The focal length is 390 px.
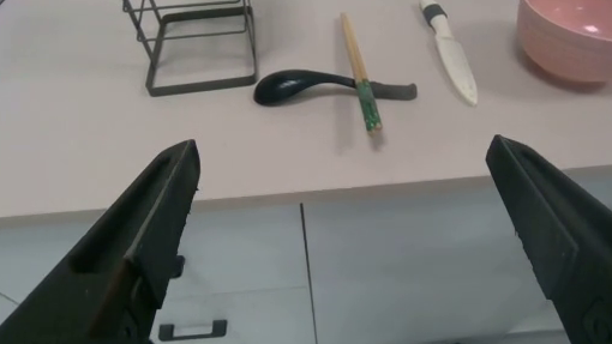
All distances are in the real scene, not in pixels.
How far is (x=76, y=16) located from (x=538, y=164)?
24.23 inches

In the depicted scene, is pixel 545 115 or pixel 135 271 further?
pixel 545 115

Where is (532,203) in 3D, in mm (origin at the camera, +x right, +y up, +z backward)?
(58, -8, -100)

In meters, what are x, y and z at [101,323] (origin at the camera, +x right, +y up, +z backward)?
(-0.037, -0.027, -0.071)

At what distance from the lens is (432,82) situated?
0.419 m

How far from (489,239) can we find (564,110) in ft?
0.558

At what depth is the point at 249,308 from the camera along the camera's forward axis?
58.9 cm

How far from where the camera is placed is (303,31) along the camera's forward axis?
49.4 centimetres

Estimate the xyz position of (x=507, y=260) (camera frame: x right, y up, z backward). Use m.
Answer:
(0.274, -0.121, -0.530)

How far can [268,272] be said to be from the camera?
1.603ft

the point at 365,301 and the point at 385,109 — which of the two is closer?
the point at 385,109

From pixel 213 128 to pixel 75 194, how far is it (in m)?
0.130

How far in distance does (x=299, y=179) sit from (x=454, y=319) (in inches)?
22.36

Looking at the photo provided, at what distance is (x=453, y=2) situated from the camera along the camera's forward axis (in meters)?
0.537

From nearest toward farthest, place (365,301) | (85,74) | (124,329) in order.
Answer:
(124,329) < (85,74) < (365,301)

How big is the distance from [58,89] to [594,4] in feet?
1.975

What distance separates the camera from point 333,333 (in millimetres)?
742

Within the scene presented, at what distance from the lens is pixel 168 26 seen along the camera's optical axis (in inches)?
20.03

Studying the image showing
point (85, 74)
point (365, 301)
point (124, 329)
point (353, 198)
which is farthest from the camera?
point (365, 301)

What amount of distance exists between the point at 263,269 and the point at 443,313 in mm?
393

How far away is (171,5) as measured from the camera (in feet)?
1.791

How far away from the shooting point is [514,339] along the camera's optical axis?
0.998m

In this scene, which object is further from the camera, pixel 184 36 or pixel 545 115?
pixel 184 36
